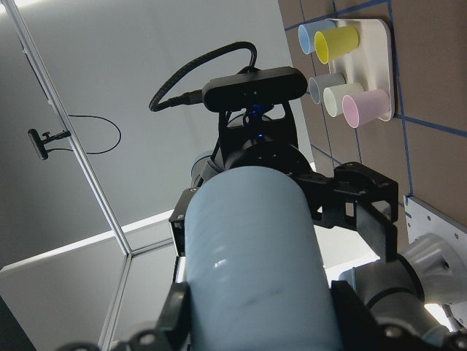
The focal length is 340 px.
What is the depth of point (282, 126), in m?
0.317
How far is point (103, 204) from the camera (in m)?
1.541
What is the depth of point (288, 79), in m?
0.286
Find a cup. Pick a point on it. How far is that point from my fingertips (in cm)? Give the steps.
Where the fingertips would meet: pixel (260, 298), depth ≈ 16.0 cm
Cup: pixel (363, 107), depth ≈ 73.7 cm
Forward = object depth − fingertip depth = 73.7 − 16.0 = 57.7 cm
Right of the fingertips ≈ 26.9 cm
Down from the fingertips ≈ -20.7 cm
Distance = √(forward² + right² + down²) = √(57.7² + 26.9² + (-20.7)²) = 66.9 cm
